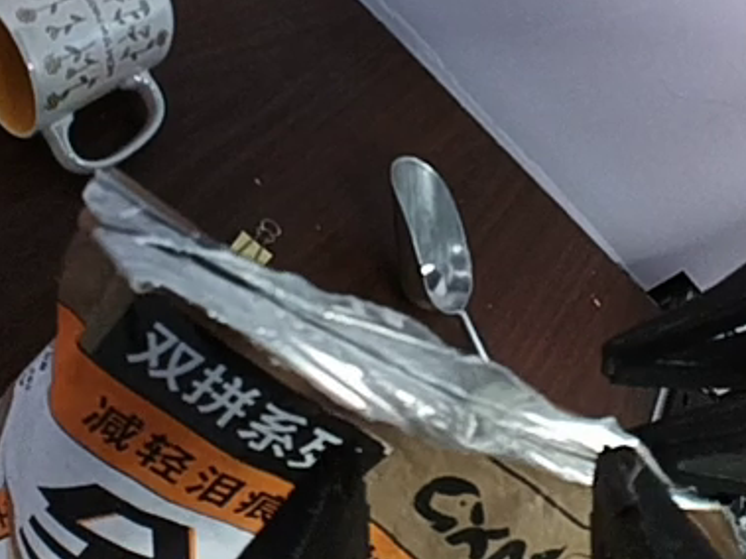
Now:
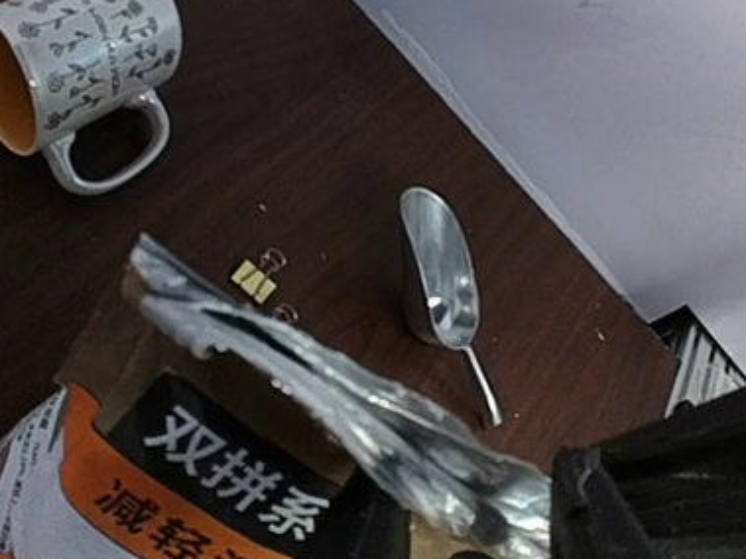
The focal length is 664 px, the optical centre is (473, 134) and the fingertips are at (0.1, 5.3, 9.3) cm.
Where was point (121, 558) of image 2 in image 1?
[109, 476]
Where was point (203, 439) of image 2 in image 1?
[183, 356]
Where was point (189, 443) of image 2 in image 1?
[170, 360]
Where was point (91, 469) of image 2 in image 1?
[78, 388]
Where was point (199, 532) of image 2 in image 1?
[183, 448]
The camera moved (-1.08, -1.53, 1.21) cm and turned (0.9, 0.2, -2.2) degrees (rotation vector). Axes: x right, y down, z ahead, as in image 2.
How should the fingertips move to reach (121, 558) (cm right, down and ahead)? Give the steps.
Same point in image 1: (109, 476)
Lens distortion: too large to triangulate
Depth by eye ≈ 11.1 cm
Right of the camera ≈ -7.7 cm
Down from the camera ≈ 9.3 cm
Offset = (right, down, depth) − fingertips = (-7.7, 9.3, 11.1) − (0.1, 5.3, 9.3) = (-7.8, 4.0, 1.8) cm
Between the fingers? no
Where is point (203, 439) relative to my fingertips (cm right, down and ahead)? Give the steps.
Same point in image 1: (183, 356)
Lens distortion: too large to triangulate
Depth by eye ≈ 10.2 cm
Right of the camera ≈ -4.8 cm
Down from the camera ≈ 5.4 cm
Offset = (right, down, depth) − fingertips = (-4.8, 5.4, 10.2) − (0.1, 5.3, 9.3) = (-4.9, 0.1, 0.9) cm
Between the fingers? maybe
